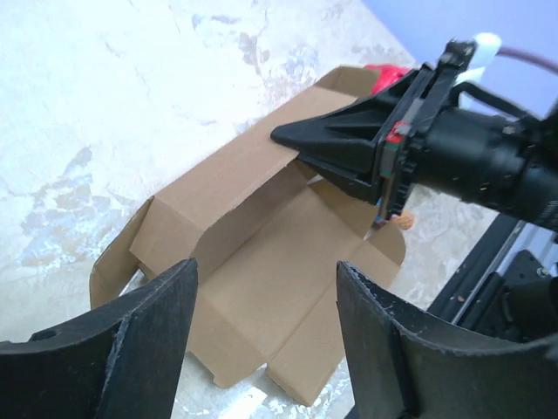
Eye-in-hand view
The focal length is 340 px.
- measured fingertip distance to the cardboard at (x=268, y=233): 197 mm
